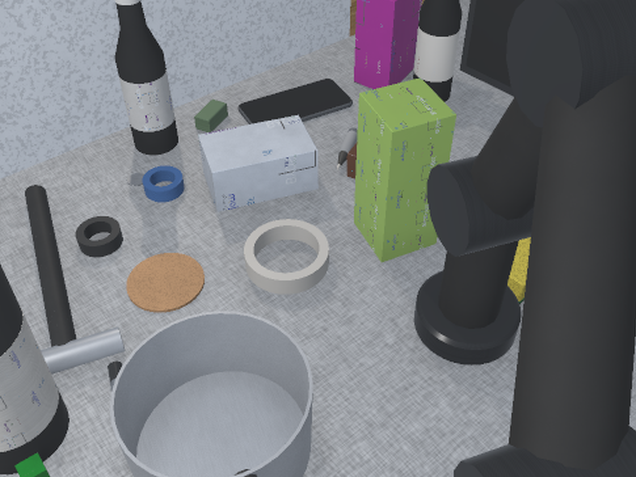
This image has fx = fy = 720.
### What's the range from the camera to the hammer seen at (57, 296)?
~787 mm

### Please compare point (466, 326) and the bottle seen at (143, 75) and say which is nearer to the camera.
point (466, 326)

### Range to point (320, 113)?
~1051 mm

